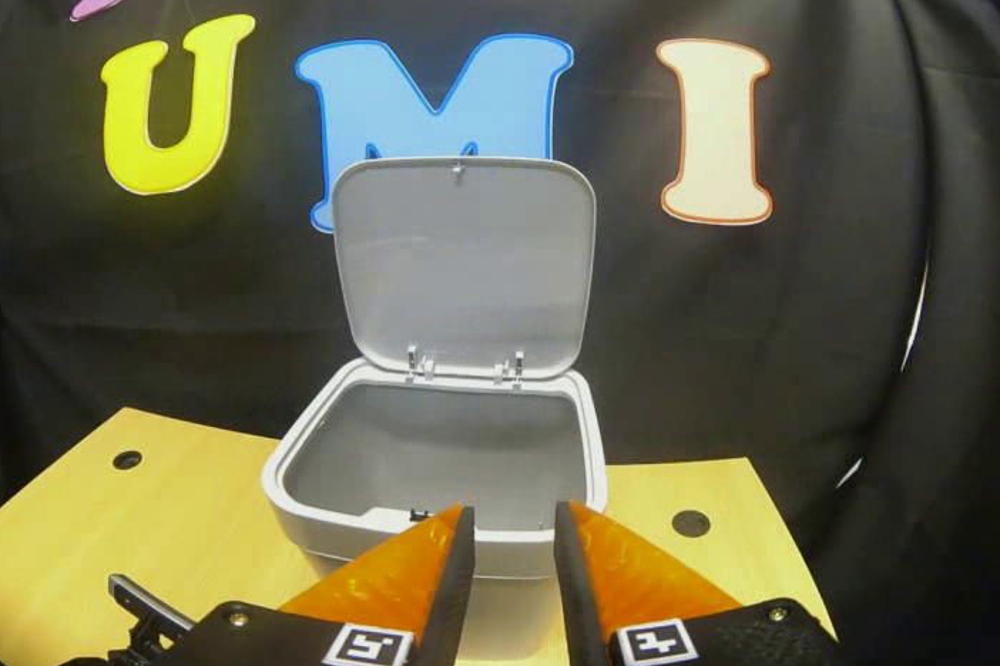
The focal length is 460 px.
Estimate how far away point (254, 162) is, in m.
0.501
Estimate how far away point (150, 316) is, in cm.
56.6
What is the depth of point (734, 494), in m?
0.591
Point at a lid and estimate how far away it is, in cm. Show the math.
Position in the image: (465, 229)
Endpoints: (337, 262), (591, 270)
Size in pixels = √((591 − 337)² + (270 − 262)²) = 254 px
True size ≈ 19.3 cm
Depth = focal length × true size / size in pixels = 460 × 19.3 / 254 = 35.0 cm
